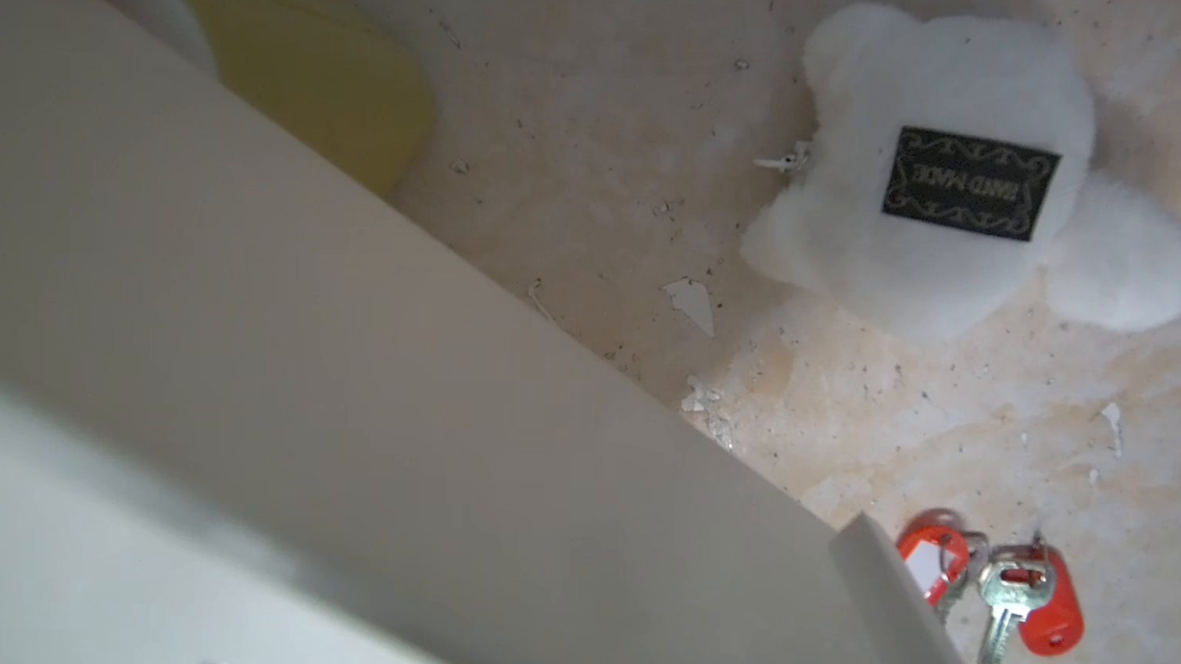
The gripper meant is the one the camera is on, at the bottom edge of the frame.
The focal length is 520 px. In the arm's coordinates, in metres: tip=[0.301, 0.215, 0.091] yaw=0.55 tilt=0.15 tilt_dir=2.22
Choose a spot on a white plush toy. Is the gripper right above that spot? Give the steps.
White plush toy: pixel (885, 269)
Going straight down, the gripper lands at: (649, 420)
Error right in the image ≈ 0.053 m
Error up in the image ≈ 0.054 m
Image right, in the arm's axes = (cos(yaw), sin(yaw)) = (cos(0.55), sin(0.55)) = (0.853, 0.523)
Image up, in the arm's axes = (-sin(yaw), cos(yaw)) = (-0.523, 0.853)
Move = error right × image right + error up × image up = 0.053 × (0.853, 0.523) + 0.054 × (-0.523, 0.853) = (0.017, 0.074) m
New position = tip + move = (0.301, 0.215) + (0.017, 0.074) = (0.318, 0.289) m
Length of the move = √(0.017² + 0.074²) = 0.076 m
Lined up (within 0.02 m)? 0.076 ≥ 0.02, so no
